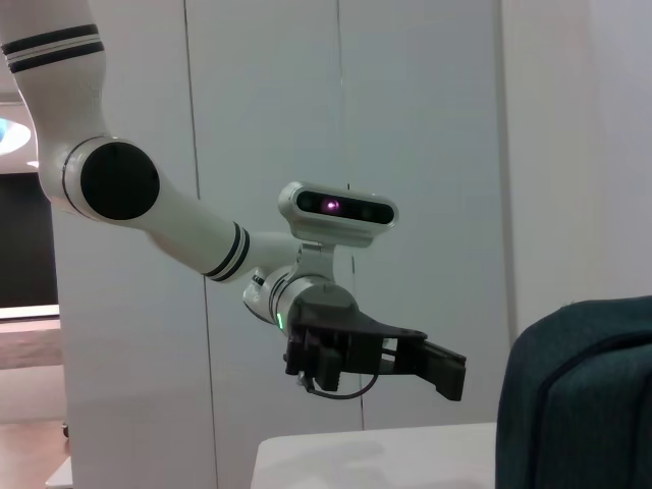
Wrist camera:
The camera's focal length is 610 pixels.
Question: Say which is nearer to the lens: the spot at pixel (542, 401) or the spot at pixel (399, 262). Use a full sentence.
Answer: Comparing the spot at pixel (542, 401) with the spot at pixel (399, 262), the nearer to the camera is the spot at pixel (542, 401).

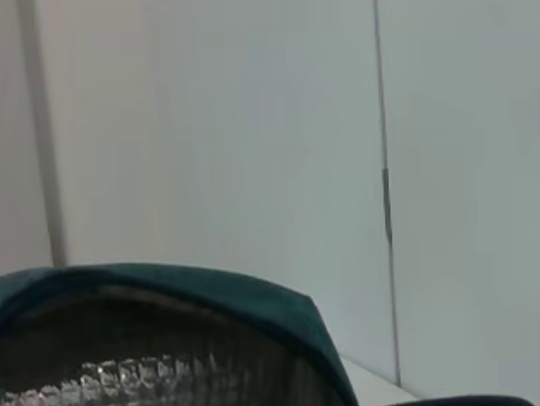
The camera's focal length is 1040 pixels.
Question: Say which is nearer to the lens: the spot at pixel (380, 55) or the spot at pixel (300, 179). Use a full sentence.
Answer: Comparing the spot at pixel (380, 55) with the spot at pixel (300, 179), the nearer to the camera is the spot at pixel (380, 55).

